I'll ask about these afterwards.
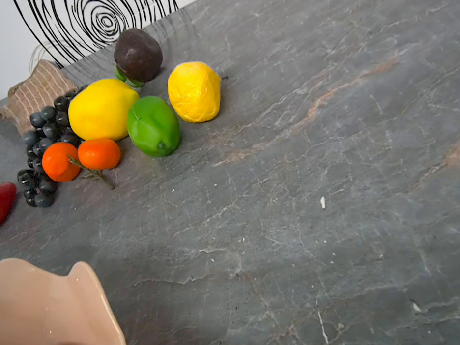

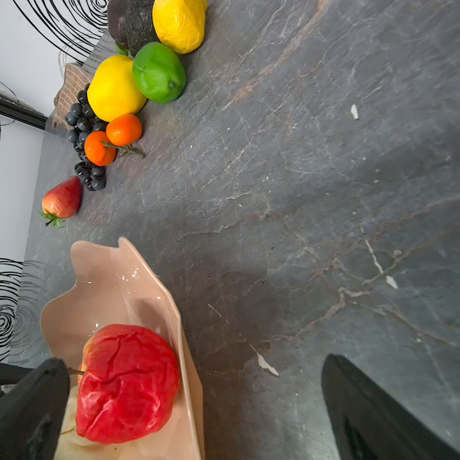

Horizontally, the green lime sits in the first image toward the left.
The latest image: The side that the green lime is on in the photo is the left.
